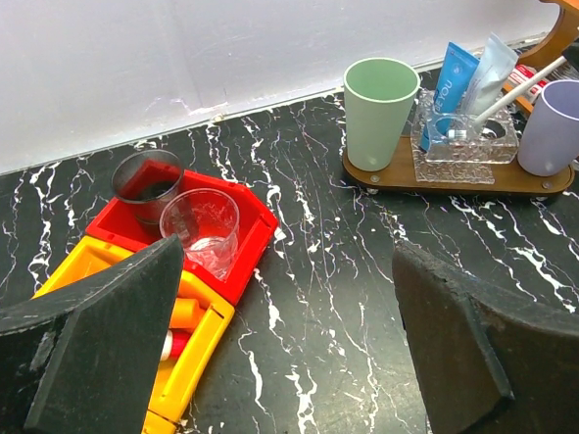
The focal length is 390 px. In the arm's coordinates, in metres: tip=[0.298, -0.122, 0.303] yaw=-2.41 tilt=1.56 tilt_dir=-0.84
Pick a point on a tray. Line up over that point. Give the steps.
Tray: pixel (400, 173)
Where the gripper would land: (297, 408)
Offset right in the picture: about 0.141 m
Offset up in the picture: about 0.278 m
Picture right, in the arm's axes = (cos(yaw), sin(yaw)) = (cos(-2.41), sin(-2.41)) = (-0.744, -0.668)
Picture up, in the arm's axes = (-sin(yaw), cos(yaw)) = (0.668, -0.744)
Move = offset right * picture right + offset up * picture up = 0.141 * (-0.744, -0.668) + 0.278 * (0.668, -0.744) = (0.081, -0.301) m
Target = tip + move = (0.298, -0.122) + (0.081, -0.301) = (0.379, -0.423) m
Distance to move = sqrt(0.081^2 + (-0.301)^2) = 0.312 m
Lined up before the move (within 0.02 m)? 0.312 >= 0.02, so no
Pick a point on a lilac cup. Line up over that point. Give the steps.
Lilac cup: pixel (561, 125)
Where the gripper would land: (297, 408)
Offset right in the picture: about 0.303 m
Offset up in the picture: about 0.260 m
Picture right, in the arm's axes = (cos(yaw), sin(yaw)) = (cos(-2.41), sin(-2.41)) = (-0.744, -0.668)
Picture up, in the arm's axes = (-sin(yaw), cos(yaw)) = (0.668, -0.744)
Move = offset right * picture right + offset up * picture up = 0.303 * (-0.744, -0.668) + 0.260 * (0.668, -0.744) = (-0.052, -0.396) m
Target = tip + move = (0.298, -0.122) + (-0.052, -0.396) = (0.246, -0.518) m
Distance to move = sqrt((-0.052)^2 + (-0.396)^2) = 0.399 m
Lined up before the move (within 0.02 m)? 0.399 >= 0.02, so no
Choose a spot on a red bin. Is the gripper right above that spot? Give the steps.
Red bin: pixel (121, 226)
Where the gripper would land: (297, 408)
Offset right in the picture: about -0.203 m
Offset up in the picture: about 0.178 m
Picture right, in the arm's axes = (cos(yaw), sin(yaw)) = (cos(-2.41), sin(-2.41)) = (-0.744, -0.668)
Picture up, in the arm's axes = (-sin(yaw), cos(yaw)) = (0.668, -0.744)
Move = offset right * picture right + offset up * picture up = -0.203 * (-0.744, -0.668) + 0.178 * (0.668, -0.744) = (0.270, 0.003) m
Target = tip + move = (0.298, -0.122) + (0.270, 0.003) = (0.568, -0.119) m
Distance to move = sqrt(0.270^2 + 0.003^2) = 0.270 m
Lined up (within 0.02 m)? 0.270 >= 0.02, so no
